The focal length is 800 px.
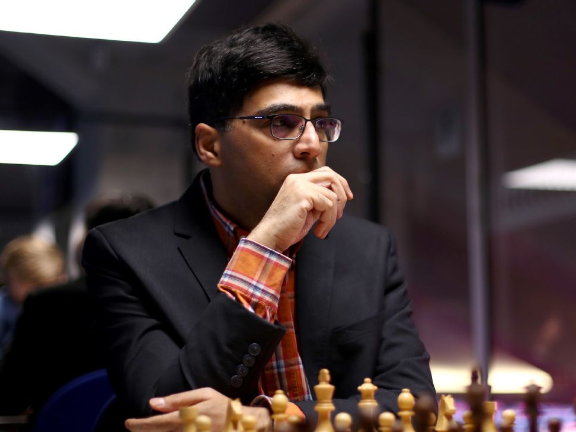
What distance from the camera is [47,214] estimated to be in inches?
369

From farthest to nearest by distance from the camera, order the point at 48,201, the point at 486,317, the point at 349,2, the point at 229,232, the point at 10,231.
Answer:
1. the point at 10,231
2. the point at 48,201
3. the point at 349,2
4. the point at 486,317
5. the point at 229,232

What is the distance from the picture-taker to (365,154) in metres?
6.07

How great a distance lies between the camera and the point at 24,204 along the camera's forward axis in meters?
11.3

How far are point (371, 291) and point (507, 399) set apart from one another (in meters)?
1.27

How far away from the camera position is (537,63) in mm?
4797

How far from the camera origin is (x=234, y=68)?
154cm

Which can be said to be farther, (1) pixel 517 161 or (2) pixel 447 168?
(2) pixel 447 168

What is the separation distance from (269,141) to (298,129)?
6cm

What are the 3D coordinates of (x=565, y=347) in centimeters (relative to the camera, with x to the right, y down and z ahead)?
(156, 74, 442)

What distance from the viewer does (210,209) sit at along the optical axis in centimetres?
166

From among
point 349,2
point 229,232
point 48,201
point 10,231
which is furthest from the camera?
point 10,231

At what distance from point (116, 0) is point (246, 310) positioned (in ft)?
5.83

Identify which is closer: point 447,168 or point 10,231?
point 447,168

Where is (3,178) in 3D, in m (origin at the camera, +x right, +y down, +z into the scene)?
(-3.66, -0.49, 10.38)

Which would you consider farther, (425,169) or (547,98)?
(425,169)

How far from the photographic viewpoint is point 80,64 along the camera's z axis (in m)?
7.11

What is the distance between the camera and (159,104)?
7.73 metres

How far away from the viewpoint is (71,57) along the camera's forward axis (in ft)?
22.9

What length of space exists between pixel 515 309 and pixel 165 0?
10.2 ft

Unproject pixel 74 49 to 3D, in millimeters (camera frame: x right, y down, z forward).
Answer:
(-1801, -1409, 6805)

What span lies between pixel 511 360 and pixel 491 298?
397 millimetres

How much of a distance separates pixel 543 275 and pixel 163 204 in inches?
142
